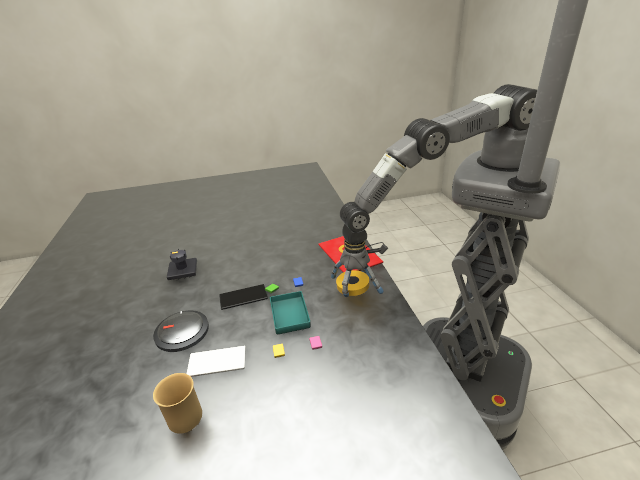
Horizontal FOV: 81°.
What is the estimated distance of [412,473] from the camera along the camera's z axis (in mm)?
715

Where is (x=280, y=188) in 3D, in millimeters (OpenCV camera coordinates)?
(-199, -259, 1883)

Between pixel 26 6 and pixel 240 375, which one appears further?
pixel 26 6

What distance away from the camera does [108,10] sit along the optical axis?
7.361 ft

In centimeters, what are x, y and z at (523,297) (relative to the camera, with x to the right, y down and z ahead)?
(119.3, 33.7, 219.4)

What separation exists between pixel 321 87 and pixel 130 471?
2.572 meters

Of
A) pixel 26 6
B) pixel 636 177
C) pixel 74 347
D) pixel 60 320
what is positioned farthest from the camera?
pixel 26 6

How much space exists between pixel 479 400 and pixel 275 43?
2.408m

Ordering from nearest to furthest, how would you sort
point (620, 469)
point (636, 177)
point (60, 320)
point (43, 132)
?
point (60, 320) → point (620, 469) → point (636, 177) → point (43, 132)

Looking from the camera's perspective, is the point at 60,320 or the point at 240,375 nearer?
the point at 240,375

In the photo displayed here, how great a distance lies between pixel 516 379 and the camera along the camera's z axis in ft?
4.772

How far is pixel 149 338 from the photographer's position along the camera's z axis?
3.463 feet

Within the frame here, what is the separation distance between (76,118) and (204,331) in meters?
2.216

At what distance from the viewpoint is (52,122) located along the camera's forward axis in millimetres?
2474

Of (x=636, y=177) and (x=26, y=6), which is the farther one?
(x=26, y=6)

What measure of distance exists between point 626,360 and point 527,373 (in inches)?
28.13

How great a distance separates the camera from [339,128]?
2927mm

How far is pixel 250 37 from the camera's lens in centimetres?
247.9

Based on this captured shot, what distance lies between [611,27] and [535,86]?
48.9 centimetres

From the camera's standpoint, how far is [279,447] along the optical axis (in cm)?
77.2

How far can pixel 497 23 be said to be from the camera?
237.8 centimetres

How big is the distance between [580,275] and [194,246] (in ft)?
6.683

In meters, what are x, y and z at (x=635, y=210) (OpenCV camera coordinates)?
(1.447, -0.135, 1.716)
